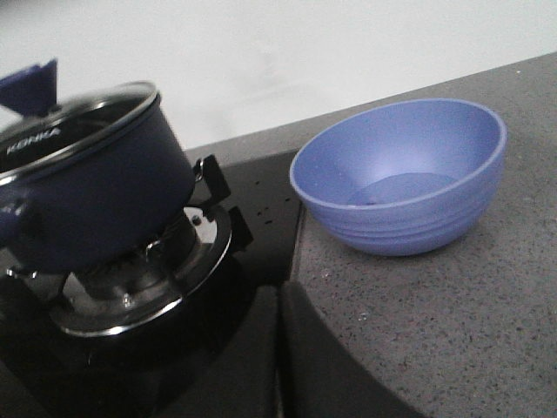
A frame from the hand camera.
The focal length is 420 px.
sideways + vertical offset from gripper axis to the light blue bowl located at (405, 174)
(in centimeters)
11.1cm right and 4.0cm down
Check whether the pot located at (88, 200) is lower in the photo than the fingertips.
no
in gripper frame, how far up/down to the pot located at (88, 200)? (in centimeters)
2.9cm down
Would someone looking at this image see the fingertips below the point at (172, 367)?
no
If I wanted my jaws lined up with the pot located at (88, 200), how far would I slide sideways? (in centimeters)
12.6cm left
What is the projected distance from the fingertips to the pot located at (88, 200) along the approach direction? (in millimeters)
roughly 167mm
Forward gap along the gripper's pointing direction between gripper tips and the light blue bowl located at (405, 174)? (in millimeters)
roughly 259mm
